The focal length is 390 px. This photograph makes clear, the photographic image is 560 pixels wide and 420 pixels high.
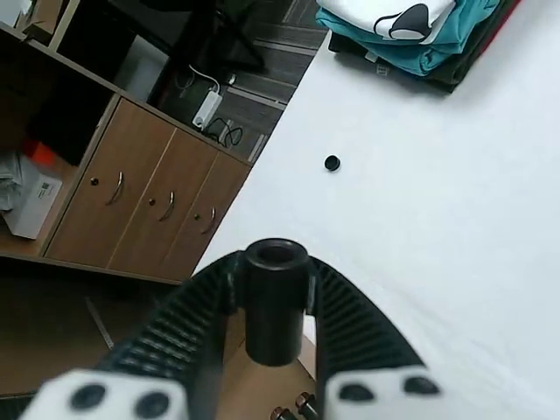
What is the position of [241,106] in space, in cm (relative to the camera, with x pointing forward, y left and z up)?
(170.0, 20.1, 44.8)

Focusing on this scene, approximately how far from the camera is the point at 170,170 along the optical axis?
132.9cm

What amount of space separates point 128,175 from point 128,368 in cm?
125.2

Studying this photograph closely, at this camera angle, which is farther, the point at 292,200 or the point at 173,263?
the point at 173,263

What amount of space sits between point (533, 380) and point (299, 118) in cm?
33.3

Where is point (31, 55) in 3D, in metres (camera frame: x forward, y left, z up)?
(1.144, 0.745, 0.450)

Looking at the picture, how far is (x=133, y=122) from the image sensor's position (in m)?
1.194

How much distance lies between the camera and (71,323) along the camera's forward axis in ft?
4.601

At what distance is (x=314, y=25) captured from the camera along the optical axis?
152.3 centimetres

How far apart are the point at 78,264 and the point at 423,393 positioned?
1351 millimetres

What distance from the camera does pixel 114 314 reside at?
5.115 feet

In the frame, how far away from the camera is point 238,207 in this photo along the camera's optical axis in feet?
1.607

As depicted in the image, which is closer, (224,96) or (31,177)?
(31,177)

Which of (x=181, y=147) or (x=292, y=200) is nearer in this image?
(x=292, y=200)

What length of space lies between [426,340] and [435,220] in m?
0.098

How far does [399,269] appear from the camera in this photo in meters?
0.344

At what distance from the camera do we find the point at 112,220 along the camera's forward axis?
1.253m
